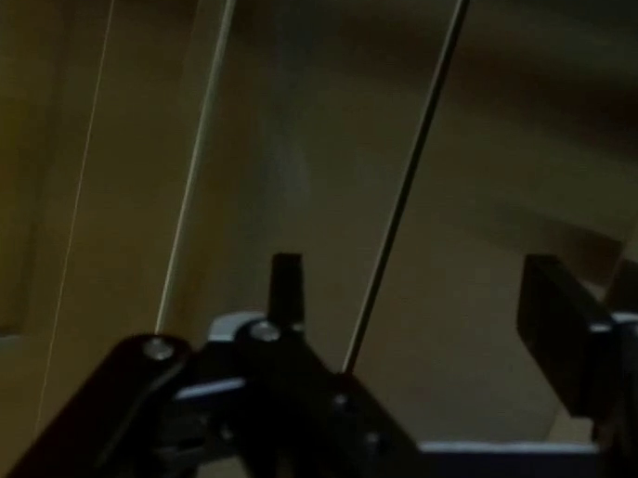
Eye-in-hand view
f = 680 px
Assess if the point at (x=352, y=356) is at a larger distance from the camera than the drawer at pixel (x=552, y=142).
yes
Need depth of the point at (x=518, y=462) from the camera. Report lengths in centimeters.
10
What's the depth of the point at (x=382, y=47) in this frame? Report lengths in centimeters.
25
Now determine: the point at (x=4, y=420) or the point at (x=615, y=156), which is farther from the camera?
point at (x=4, y=420)
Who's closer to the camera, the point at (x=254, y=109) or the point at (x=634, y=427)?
point at (x=634, y=427)
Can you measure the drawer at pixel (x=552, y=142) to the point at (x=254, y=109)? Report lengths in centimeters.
13
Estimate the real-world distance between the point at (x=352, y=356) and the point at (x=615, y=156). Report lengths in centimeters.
12
